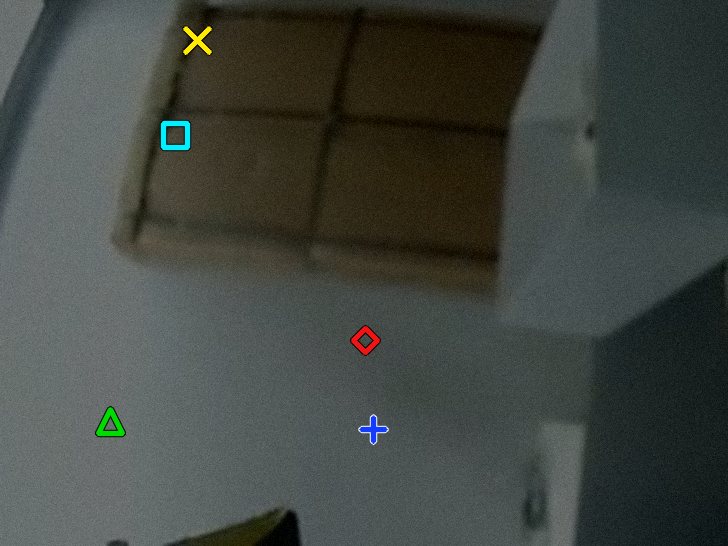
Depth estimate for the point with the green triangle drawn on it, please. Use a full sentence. The depth of the point with the green triangle drawn on it is 163 cm.
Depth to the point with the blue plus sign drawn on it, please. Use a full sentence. Seen from the camera, the point with the blue plus sign drawn on it lies at a depth of 153 cm.
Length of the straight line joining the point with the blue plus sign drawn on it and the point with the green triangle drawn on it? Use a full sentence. From the point with the blue plus sign drawn on it to the point with the green triangle drawn on it it is 80 cm.
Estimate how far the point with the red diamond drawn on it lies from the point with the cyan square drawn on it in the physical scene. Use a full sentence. Going straight from the point with the cyan square drawn on it to the point with the red diamond drawn on it covers 82 cm.
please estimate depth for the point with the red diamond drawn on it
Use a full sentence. Looking through the camera, the point with the red diamond drawn on it is about 159 cm away.
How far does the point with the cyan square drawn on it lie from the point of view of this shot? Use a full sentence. The distance from the camera to the point with the cyan square drawn on it comes out to 166 cm.
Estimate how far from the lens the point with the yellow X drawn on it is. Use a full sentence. The distance from the camera to the point with the yellow X drawn on it comes out to 174 cm.
